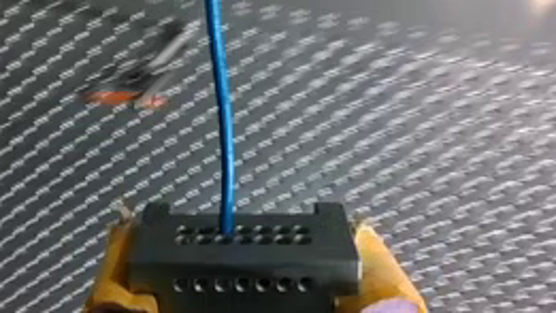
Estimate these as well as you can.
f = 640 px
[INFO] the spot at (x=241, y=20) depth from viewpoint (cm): 44.4
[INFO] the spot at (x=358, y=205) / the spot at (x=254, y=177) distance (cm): 8.2
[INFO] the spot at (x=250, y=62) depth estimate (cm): 45.5
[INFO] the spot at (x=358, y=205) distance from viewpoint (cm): 49.1
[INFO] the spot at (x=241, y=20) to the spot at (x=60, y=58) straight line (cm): 13.6
